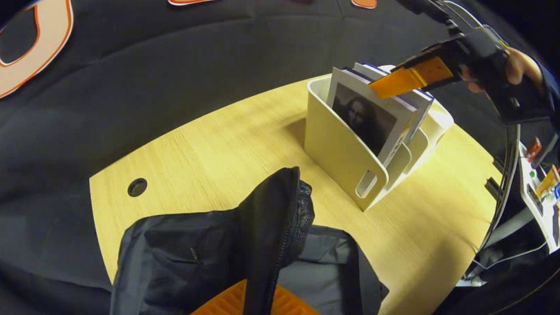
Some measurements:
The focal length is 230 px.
dist the wooden table at (x=215, y=152) to the black schoolbag at (x=181, y=269)? Give it in millimetres. Roughly is fine. Just the number. 332
How do the black schoolbag at (x=181, y=269) and the wooden table at (x=215, y=152) compare, which is closer to the camera? black schoolbag
nearer the camera? point (x=99, y=141) or point (x=168, y=263) point (x=168, y=263)
If I'm looking through this camera, how far away is the cream bookshelf at (x=343, y=148)? Give it in millimetres. Roughly is fine. Just the number. 403
how about point (x=324, y=219), is it farther than 630 mm from the camera
Reply YES or NO. NO
Measure the cream bookshelf at (x=343, y=148) to point (x=193, y=258), straight line. Give it in millimetres. Roughly is fine. Just the number. 339
